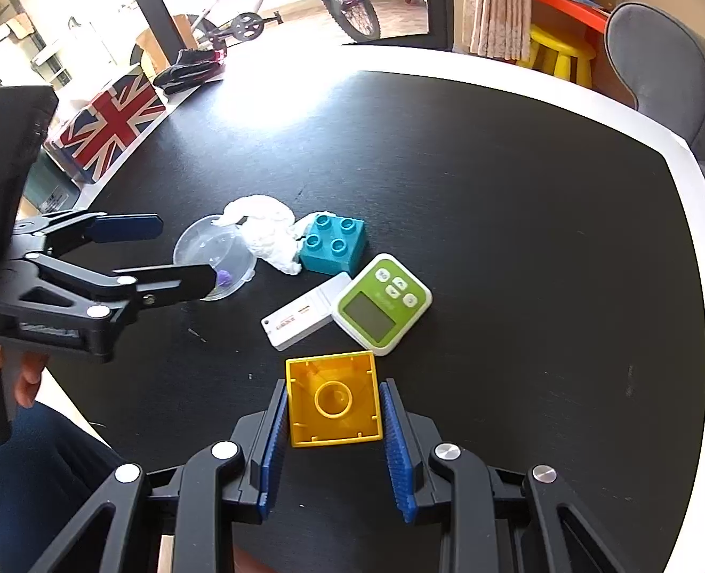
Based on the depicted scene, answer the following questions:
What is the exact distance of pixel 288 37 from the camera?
4.151ft

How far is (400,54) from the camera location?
0.350 metres

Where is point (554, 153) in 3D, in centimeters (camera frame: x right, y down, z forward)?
(17.7, -11.8, 23.0)

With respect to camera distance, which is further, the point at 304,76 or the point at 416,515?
the point at 304,76

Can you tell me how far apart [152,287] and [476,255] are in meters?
0.178

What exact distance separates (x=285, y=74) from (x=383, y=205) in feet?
0.929

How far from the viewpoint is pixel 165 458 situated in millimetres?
157

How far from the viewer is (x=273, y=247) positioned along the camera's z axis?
0.639 feet

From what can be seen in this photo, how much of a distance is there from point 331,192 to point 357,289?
9.5 centimetres

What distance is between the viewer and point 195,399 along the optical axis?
174 millimetres

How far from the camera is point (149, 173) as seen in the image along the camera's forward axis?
305mm

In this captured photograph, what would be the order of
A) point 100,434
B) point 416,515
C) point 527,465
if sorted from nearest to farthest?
1. point 416,515
2. point 527,465
3. point 100,434

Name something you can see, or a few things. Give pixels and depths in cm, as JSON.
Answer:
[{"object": "yellow block", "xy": [335, 398], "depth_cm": 10.9}]

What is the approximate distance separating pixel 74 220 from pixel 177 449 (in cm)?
16.1

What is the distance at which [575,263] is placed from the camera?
18.0cm

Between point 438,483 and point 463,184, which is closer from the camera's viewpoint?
point 438,483

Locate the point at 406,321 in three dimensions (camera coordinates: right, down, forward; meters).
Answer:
(0.028, 0.018, 0.171)

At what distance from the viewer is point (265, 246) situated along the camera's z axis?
194 mm
